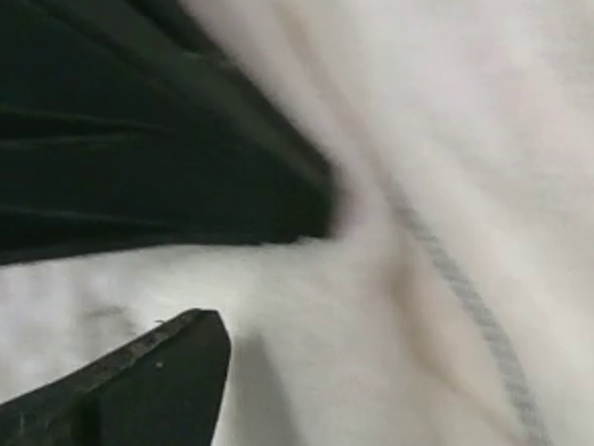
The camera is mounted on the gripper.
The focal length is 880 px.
Operator: What depth would a depth sensor at the camera report for the white towel near 570,171, in centimetres? No need to be exact. Just the number.
Robot: 17
Operator: What depth would a depth sensor at the camera report for the point at 485,35, in centimetres? No need to be exact. Just the number.
Robot: 18
Operator: What depth would a depth sensor at the camera report for the point at 357,31, in centimetres? No need to be exact. Just the number.
Robot: 20
Operator: What depth would a depth sensor at the camera report for the point at 47,21, in centimetres? No need to be exact. Just the number.
Robot: 14
Operator: What depth would a depth sensor at the camera report for the point at 560,197, in centimetres? No need to be exact. Just the number.
Robot: 17
Operator: What depth would a depth sensor at the camera report for the point at 353,248, in centimetres? No need to be exact. Just the number.
Robot: 19
